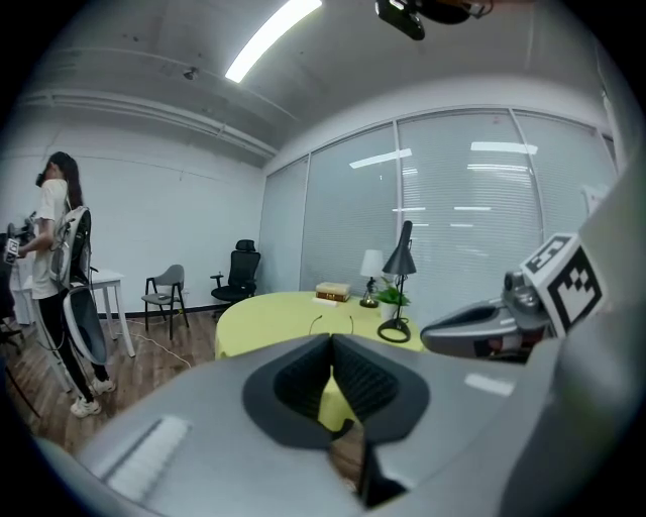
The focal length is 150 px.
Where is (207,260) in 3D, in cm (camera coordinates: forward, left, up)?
(205.7, 187.3, -6.0)

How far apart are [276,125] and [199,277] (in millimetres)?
2883

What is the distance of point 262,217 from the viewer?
248.3 cm

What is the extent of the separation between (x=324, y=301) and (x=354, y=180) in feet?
3.829

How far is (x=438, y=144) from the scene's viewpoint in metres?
0.912

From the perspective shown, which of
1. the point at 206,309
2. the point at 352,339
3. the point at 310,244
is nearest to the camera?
the point at 352,339

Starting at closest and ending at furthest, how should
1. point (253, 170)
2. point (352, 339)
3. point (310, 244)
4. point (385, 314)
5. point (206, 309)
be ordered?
point (352, 339) → point (385, 314) → point (310, 244) → point (206, 309) → point (253, 170)

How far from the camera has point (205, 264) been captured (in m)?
2.032

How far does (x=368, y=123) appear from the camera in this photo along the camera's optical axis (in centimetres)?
128.2

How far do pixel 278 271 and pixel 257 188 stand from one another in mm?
1677

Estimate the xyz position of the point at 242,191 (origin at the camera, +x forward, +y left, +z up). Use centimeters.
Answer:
(238.7, 147.2, 115.4)

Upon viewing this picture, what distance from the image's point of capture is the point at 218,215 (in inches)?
83.85

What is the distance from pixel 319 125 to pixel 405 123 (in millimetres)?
1205

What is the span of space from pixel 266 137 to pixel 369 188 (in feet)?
8.250

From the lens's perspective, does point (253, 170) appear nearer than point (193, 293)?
No

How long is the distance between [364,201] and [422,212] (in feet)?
1.674

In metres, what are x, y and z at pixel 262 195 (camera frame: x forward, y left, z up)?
(2.587, 1.160, 1.127)

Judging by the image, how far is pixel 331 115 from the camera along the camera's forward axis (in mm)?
1603

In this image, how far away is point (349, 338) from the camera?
3.66 inches

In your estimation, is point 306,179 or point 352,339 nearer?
point 352,339

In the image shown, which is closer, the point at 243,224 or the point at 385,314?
the point at 385,314

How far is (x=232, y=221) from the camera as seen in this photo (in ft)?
7.573

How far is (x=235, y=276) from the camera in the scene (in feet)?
7.227
